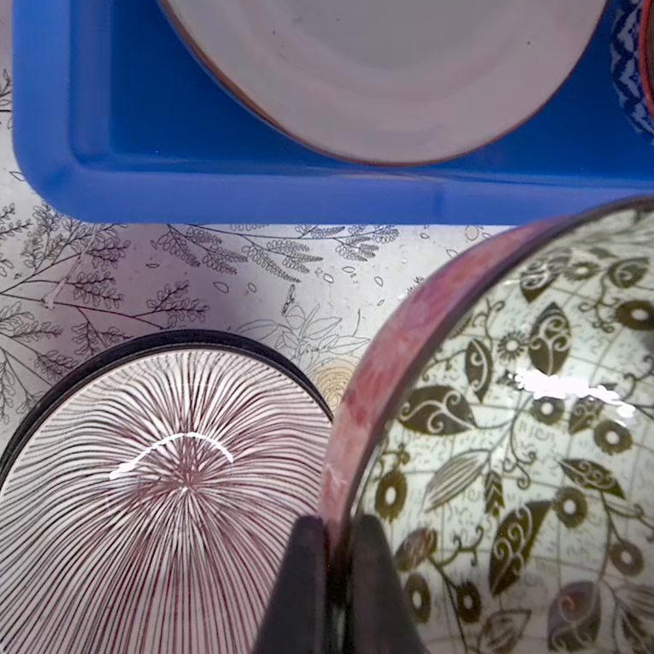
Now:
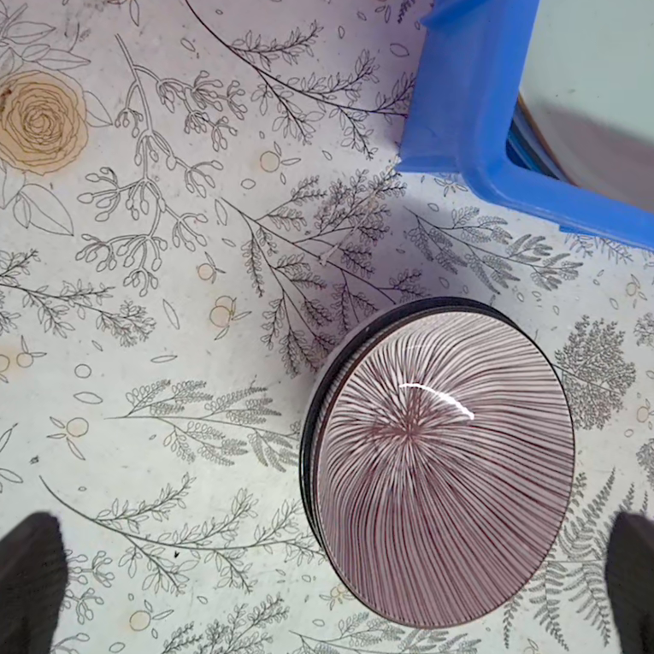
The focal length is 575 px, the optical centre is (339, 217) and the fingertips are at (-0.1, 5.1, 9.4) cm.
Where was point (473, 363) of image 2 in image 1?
[240, 389]
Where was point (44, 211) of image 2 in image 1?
out of view
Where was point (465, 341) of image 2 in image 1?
[213, 372]
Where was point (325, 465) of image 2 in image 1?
[64, 558]
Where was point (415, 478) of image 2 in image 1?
[205, 532]
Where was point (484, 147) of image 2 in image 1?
[35, 152]
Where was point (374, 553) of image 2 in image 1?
[147, 641]
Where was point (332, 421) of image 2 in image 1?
[61, 507]
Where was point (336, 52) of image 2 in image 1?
out of view
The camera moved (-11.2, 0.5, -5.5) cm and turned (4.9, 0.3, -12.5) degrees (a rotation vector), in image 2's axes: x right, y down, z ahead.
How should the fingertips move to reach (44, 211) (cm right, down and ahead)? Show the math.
Match in image 1: out of view, so can't triangulate
Estimated depth ≈ 23.7 cm
Right of the camera = (x - centre x) * depth / focal length = (44 - 339) * 23.7 / 575 = -12.2 cm
Down from the camera = (y - centre y) * depth / focal length = (211 - 217) * 23.7 / 575 = -0.2 cm
From the fingertips = (right, down, depth) - fingertips = (-12.2, -0.2, 23.7) - (-0.1, 5.1, 9.4) = (-12.1, -5.3, 14.3) cm
Between the fingers? no
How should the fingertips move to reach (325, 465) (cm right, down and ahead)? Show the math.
Match in image 1: (64, 558)
Lens distortion: small
Without the rotation = (64, 558) rotated by (-4.9, -0.3, 12.5) degrees = (-31, 555)
Parallax in x = -31 - 325 = -356 px
Pixels from centre = -31 - 339 = -370 px
Depth = (focal length * move right - pixels from centre * move ahead) / parallax = (575 * (-11.2) - (-370) * (-5.5)) / (-356) = (-6440 - 2035) / (-356) = -8475 / (-356) = 23.8 cm
Right of the camera ≈ -0.6 cm
Down from the camera ≈ 9.5 cm
From the fingertips = (right, down, depth) - fingertips = (-0.6, 9.5, 23.8) - (-0.1, 5.1, 9.4) = (-0.5, 4.4, 14.4) cm
Between the fingers? no
